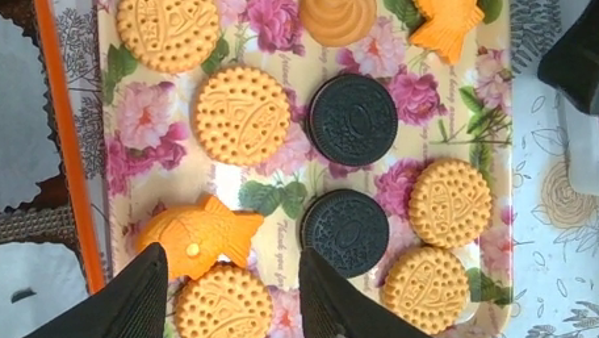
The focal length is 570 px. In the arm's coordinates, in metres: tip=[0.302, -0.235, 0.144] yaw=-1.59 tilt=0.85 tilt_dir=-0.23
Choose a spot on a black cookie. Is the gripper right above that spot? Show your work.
Black cookie: at (343, 225)
Spot straight below the gripper: (180, 213)
Offset right in the picture ≈ 0.082 m
Offset up in the picture ≈ -0.008 m
Picture right, in the arm's axes = (cos(yaw), sin(yaw)) = (cos(-1.59), sin(-1.59)) = (-0.019, -1.000)
Picture up, in the arm's axes = (-sin(yaw), cos(yaw)) = (1.000, -0.019)
Move = offset right × picture right + offset up × picture up = 0.082 × (-0.019, -1.000) + (-0.008) × (1.000, -0.019) = (-0.010, -0.082) m
Target = tip + move = (0.302, -0.235) + (-0.010, -0.082) = (0.292, -0.317) m
Distance to move = √((-0.010)² + (-0.082)²) = 0.083 m
Lined up (within 0.02 m)? 0.083 ≥ 0.02, so no
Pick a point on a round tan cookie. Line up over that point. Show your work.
Round tan cookie: at (222, 309)
Spot straight below the gripper: (180, 213)
Offset right in the picture ≈ 0.021 m
Offset up in the picture ≈ -0.049 m
Picture right, in the arm's axes = (cos(yaw), sin(yaw)) = (cos(-1.59), sin(-1.59)) = (-0.019, -1.000)
Picture up, in the arm's axes = (-sin(yaw), cos(yaw)) = (1.000, -0.019)
Move = offset right × picture right + offset up × picture up = 0.021 × (-0.019, -1.000) + (-0.049) × (1.000, -0.019) = (-0.049, -0.020) m
Target = tip + move = (0.302, -0.235) + (-0.049, -0.020) = (0.253, -0.255) m
Distance to move = √((-0.049)² + (-0.020)²) = 0.053 m
Lined up to begin with (within 0.02 m)? 0.053 ≥ 0.02, so no
